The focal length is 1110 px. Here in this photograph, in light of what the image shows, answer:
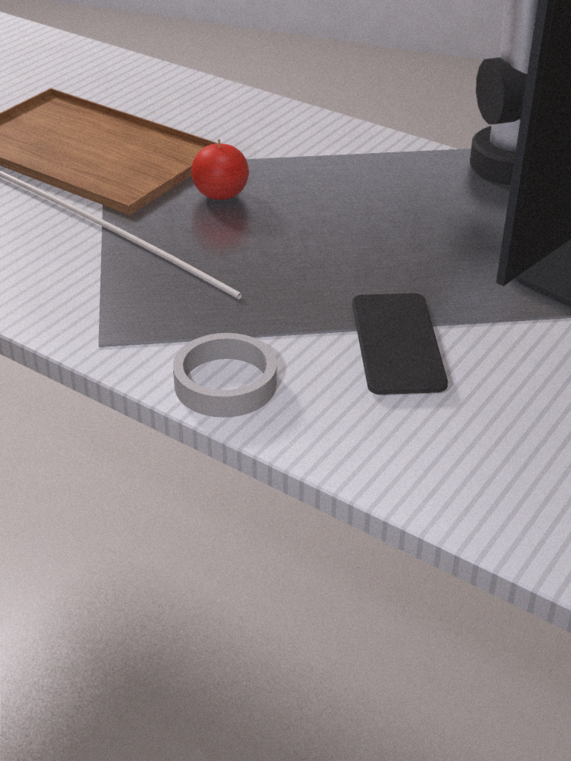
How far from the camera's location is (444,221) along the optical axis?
1249mm

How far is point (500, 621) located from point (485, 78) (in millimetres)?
1061

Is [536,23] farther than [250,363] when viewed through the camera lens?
No

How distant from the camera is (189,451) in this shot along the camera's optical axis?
91.84 inches

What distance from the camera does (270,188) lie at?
4.283 ft

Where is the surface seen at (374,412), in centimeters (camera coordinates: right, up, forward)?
(7.9, -2.9, 99.5)

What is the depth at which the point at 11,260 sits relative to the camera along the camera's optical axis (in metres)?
1.186

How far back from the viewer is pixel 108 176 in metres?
1.319

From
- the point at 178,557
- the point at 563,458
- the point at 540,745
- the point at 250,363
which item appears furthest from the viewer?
the point at 178,557

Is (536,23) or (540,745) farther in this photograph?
(540,745)

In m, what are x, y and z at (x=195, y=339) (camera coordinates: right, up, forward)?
(-0.083, 0.038, 1.038)

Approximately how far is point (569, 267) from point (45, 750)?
1.161 meters

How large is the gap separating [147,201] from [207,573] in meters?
0.976

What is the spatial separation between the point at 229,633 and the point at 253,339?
3.431 feet

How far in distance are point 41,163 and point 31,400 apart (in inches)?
46.68

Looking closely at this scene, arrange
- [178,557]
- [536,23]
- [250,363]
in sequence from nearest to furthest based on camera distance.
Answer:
[536,23] < [250,363] < [178,557]

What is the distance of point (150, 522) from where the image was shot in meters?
2.172

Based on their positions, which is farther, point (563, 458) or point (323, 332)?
point (323, 332)

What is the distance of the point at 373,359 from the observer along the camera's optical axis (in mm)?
1037

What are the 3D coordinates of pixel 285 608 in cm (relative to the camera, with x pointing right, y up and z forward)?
(-0.1, -41.1, 200.8)

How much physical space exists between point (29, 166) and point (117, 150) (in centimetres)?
10.9

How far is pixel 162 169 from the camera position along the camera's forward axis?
1334 millimetres

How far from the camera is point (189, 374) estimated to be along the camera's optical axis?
1.035 metres
